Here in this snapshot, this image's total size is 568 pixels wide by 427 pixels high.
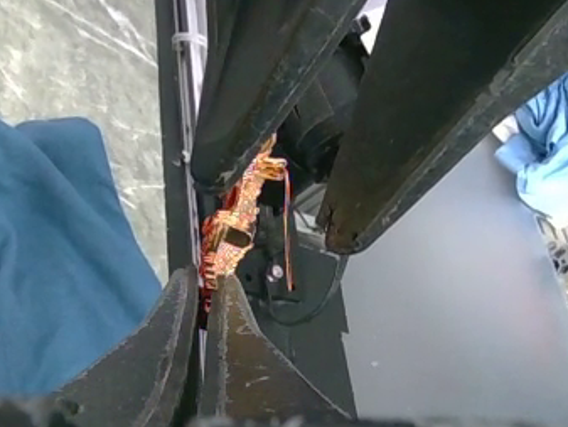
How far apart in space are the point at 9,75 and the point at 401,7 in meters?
0.341

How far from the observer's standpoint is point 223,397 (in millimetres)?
80

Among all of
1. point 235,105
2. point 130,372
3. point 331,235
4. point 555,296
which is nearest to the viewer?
point 130,372

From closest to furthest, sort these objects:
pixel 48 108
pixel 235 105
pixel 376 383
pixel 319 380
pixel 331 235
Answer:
pixel 235 105
pixel 331 235
pixel 48 108
pixel 319 380
pixel 376 383

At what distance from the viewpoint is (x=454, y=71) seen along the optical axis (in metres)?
0.138

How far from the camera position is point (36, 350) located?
337 mm

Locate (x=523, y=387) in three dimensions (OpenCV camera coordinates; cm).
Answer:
(22.4, 16.3, 63.5)

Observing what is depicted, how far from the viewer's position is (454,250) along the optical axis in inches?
26.60

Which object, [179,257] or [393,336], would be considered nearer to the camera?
[179,257]

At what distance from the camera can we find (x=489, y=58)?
0.432 ft

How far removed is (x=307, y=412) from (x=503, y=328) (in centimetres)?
63.0

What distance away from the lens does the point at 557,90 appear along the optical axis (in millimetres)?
819

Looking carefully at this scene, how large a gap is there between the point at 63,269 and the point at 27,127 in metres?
0.092

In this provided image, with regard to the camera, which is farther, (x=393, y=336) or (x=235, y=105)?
(x=393, y=336)

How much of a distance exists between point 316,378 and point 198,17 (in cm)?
33.0

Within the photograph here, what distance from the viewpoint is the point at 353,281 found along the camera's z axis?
0.548 metres

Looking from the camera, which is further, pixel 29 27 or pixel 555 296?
pixel 555 296

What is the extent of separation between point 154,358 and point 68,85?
400 millimetres

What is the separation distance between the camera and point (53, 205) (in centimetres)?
38.0

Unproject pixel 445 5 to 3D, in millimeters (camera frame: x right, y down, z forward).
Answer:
(36, -46, 148)

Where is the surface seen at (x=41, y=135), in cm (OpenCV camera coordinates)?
(-14.7, -4.7, 39.1)

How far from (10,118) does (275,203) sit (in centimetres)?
19.7

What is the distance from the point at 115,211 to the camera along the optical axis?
41.6 cm
